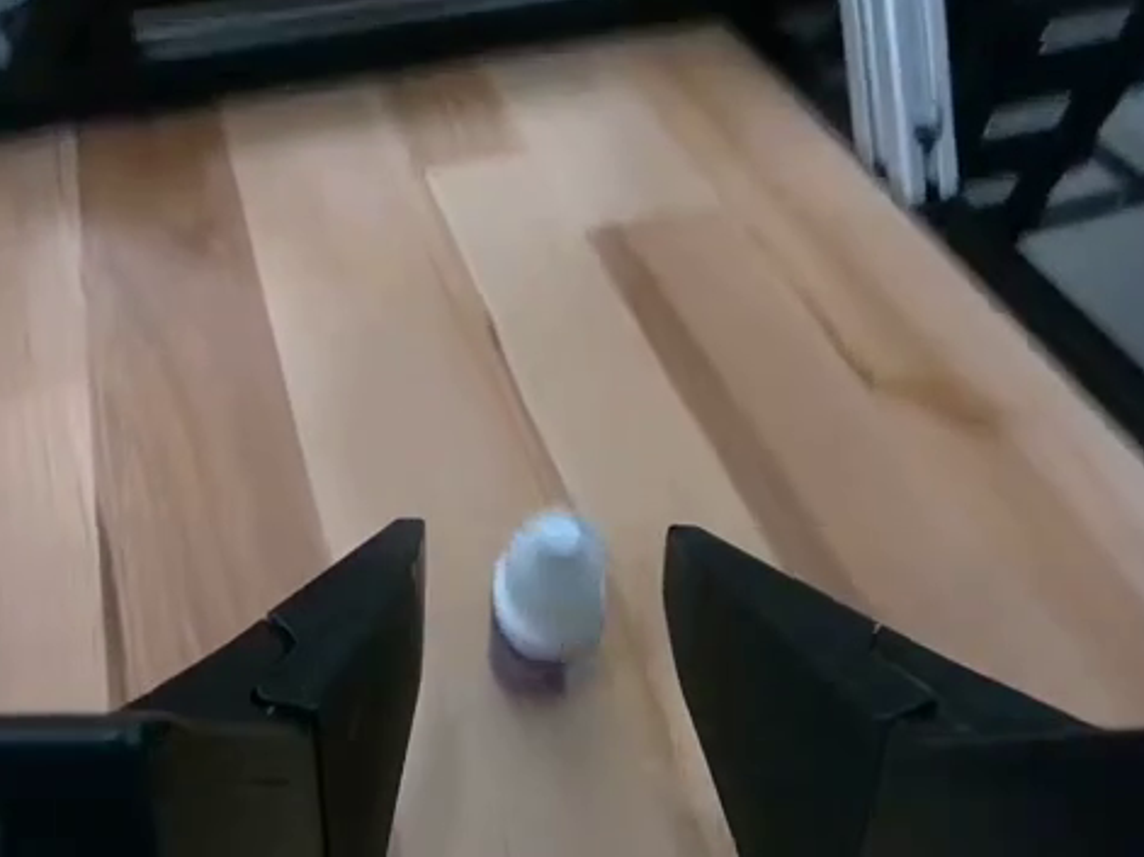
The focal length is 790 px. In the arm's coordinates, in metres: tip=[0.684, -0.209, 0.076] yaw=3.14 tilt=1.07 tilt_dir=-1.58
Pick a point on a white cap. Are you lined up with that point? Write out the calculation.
White cap: pixel (550, 569)
Spot straight below the gripper: (556, 605)
Error right in the picture ≈ -0.001 m
Error up in the picture ≈ 0.003 m
Picture right, in the arm's axes = (cos(yaw), sin(yaw)) = (cos(3.14), sin(3.14)) = (-1.000, 0.002)
Picture up, in the arm's axes = (-sin(yaw), cos(yaw)) = (-0.002, -1.000)
Move = error right × picture right + error up × picture up = -0.001 × (-1.000, 0.002) + 0.003 × (-0.002, -1.000) = (0.001, -0.003) m
Goal = tip + move = (0.684, -0.209) + (0.001, -0.003) = (0.685, -0.212) m
Length of the move = √(0.001² + (-0.003)²) = 0.003 m
Lined up (within 0.02 m)? 0.003 < 0.02, so yes
